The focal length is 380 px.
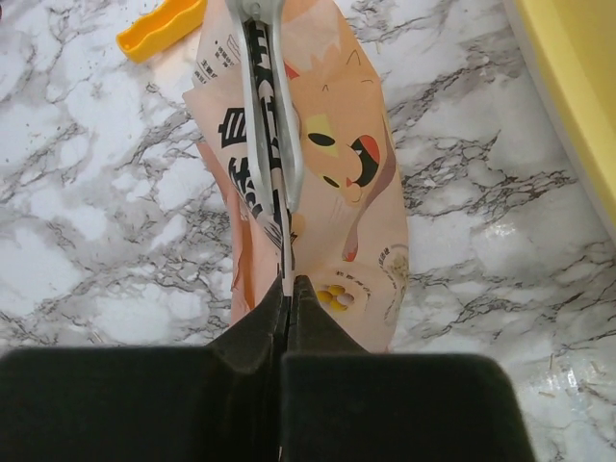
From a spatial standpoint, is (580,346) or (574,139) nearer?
(574,139)

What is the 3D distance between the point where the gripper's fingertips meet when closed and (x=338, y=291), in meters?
0.031

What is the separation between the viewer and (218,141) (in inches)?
6.46

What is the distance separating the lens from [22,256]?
0.365 m

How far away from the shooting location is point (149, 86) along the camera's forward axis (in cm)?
33.9

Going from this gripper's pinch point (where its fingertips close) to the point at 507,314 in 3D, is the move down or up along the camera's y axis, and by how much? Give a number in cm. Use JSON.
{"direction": "down", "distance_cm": 3.4}

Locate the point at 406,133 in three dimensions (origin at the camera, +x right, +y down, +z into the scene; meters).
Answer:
(0.070, -0.075, 0.276)

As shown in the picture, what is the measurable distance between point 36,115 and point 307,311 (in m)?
0.409

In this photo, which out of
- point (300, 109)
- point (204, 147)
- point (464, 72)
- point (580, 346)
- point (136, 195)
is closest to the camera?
point (300, 109)

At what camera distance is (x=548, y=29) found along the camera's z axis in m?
0.178

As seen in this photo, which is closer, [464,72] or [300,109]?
[300,109]

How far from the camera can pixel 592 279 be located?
23.9 centimetres

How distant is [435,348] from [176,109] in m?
0.288

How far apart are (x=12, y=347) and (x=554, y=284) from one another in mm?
468

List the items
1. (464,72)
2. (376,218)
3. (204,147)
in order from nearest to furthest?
(376,218) → (464,72) → (204,147)

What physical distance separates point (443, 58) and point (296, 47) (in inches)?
5.51

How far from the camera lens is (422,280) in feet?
0.874

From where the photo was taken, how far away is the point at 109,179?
1.126 ft

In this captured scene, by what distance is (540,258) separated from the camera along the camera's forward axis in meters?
0.248

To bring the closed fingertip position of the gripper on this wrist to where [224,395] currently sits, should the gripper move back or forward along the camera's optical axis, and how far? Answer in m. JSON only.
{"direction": "back", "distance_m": 0.105}

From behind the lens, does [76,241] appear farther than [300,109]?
Yes

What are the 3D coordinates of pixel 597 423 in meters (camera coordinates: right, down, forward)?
(0.179, 0.118, 0.233)

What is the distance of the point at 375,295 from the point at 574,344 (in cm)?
15.1

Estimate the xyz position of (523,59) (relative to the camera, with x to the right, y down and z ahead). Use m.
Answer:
(0.148, -0.122, 0.259)

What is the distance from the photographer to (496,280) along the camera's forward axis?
0.833 feet

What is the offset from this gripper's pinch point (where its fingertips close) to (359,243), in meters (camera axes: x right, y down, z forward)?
(0.032, -0.015, 0.045)

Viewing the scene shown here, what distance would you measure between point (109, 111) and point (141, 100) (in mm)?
37
